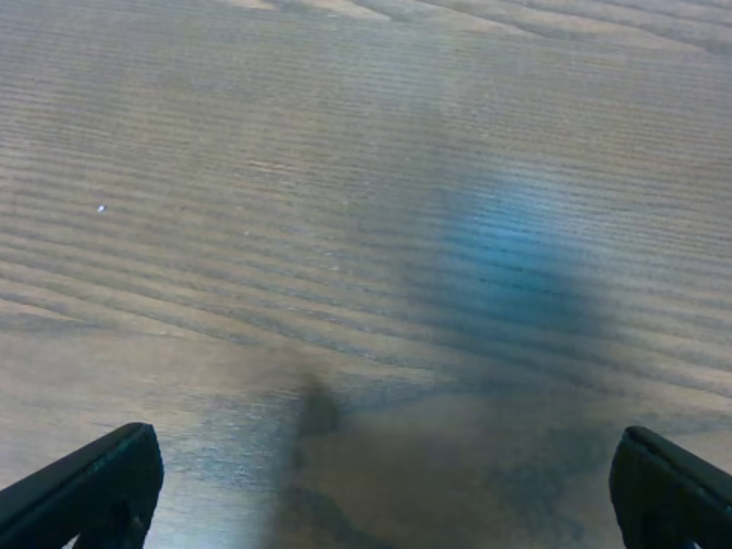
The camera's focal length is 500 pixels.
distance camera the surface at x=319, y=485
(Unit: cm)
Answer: 16.0 centimetres.
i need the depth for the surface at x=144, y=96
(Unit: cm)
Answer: 23.4 centimetres.
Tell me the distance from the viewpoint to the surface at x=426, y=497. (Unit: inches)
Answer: 6.2 inches.
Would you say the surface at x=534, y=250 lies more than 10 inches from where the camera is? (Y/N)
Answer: N.
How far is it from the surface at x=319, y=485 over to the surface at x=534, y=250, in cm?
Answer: 11.8 centimetres.
